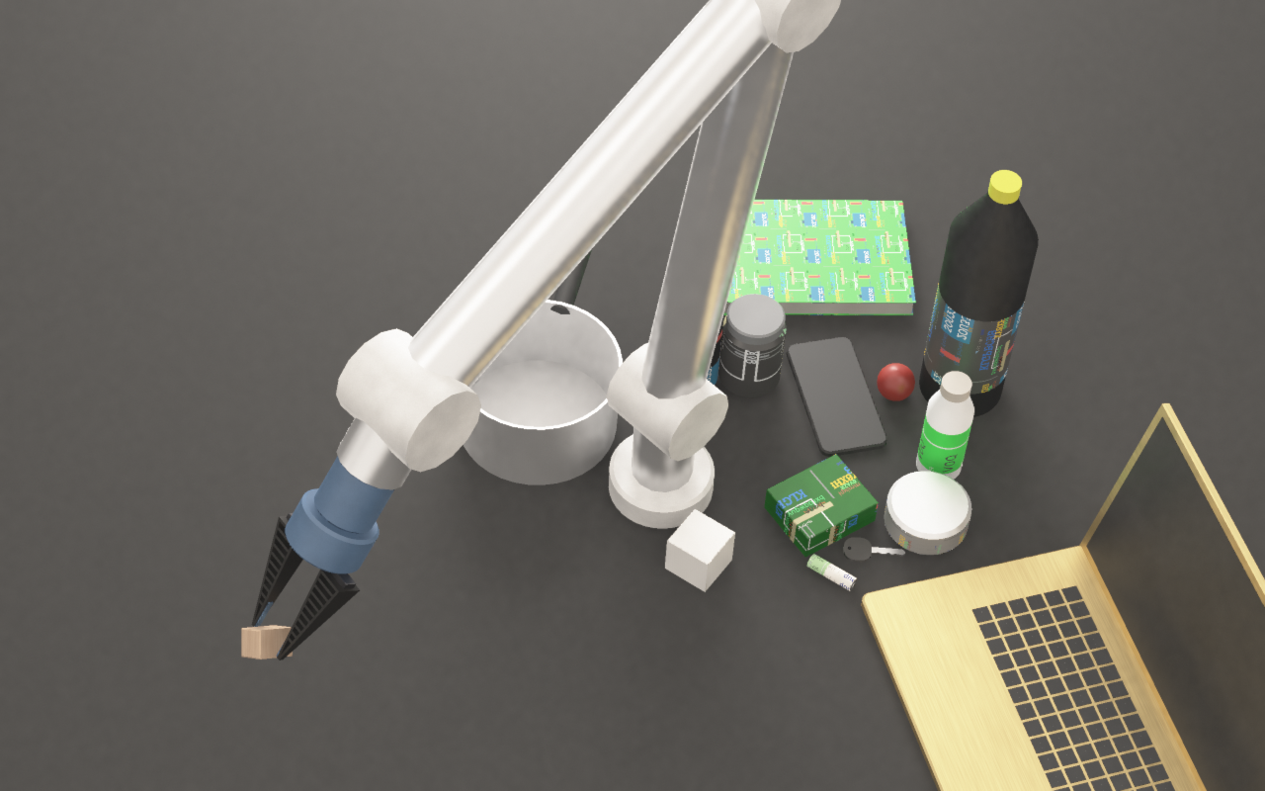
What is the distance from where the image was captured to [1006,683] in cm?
236.7

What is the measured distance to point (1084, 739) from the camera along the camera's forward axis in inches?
91.79

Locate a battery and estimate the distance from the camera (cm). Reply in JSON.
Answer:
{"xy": [831, 571], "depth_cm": 244.1}

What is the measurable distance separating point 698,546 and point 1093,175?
73.2cm

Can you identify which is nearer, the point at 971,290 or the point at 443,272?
the point at 971,290

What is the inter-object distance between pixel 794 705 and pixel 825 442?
12.44 inches

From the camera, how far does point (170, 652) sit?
236.9 cm

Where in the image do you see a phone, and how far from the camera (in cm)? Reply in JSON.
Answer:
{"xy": [836, 396], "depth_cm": 258.7}

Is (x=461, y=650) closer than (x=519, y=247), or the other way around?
(x=519, y=247)

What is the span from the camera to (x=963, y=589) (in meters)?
2.435

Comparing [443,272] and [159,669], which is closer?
[159,669]

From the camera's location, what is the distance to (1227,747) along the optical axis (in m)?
2.255

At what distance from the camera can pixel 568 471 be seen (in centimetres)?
250.3

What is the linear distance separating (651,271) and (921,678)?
58.4 cm

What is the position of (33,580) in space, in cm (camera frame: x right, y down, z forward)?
(-58.6, 18.1, 241.4)

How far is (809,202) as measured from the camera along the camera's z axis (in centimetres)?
274.4

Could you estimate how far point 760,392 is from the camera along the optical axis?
2581mm

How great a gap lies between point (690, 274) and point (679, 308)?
44mm

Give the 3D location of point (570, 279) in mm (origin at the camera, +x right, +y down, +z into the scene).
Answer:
(-64, -120, 2554)
